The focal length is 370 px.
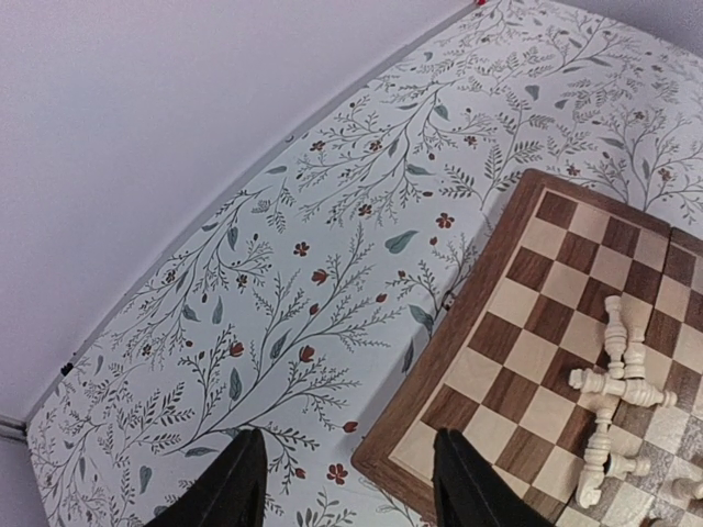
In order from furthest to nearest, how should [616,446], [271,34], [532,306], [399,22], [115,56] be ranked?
[399,22] > [271,34] > [115,56] > [532,306] > [616,446]

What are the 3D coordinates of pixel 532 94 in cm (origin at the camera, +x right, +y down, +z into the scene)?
(21.7, -19.3, 37.9)

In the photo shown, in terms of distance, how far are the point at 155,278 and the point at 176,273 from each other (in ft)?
0.12

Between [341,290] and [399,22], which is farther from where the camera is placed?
[399,22]

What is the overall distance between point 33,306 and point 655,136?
763 mm

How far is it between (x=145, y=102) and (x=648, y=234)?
50.0cm

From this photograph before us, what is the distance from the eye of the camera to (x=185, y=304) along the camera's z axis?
15.16 inches

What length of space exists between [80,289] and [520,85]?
609 millimetres

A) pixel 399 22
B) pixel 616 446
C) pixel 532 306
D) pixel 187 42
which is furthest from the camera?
pixel 399 22

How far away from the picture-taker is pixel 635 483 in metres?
0.16

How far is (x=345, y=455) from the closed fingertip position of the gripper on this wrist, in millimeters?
194

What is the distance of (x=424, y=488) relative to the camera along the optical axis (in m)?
0.21

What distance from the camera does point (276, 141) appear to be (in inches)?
19.12

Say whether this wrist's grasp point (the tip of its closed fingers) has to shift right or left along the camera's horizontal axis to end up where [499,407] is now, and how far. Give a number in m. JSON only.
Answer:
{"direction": "right", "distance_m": 0.100}

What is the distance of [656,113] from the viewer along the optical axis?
12.28 inches

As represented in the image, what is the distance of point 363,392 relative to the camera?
282mm

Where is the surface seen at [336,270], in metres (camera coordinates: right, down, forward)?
(-0.011, 0.012, 0.345)

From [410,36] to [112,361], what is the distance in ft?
2.08

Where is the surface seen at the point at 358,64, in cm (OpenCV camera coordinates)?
(1.4, -28.3, 49.8)

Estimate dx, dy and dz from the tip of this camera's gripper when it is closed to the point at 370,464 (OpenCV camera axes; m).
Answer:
(0.015, 0.090, 0.136)

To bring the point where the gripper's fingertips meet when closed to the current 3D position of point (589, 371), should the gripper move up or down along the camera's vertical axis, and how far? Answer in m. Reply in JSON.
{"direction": "down", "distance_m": 0.022}

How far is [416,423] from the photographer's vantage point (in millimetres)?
235

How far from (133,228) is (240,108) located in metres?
0.20

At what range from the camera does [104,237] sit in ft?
1.29

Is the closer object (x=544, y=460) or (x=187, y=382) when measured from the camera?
(x=544, y=460)

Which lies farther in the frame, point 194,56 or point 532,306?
point 194,56

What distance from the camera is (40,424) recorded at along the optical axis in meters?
0.37
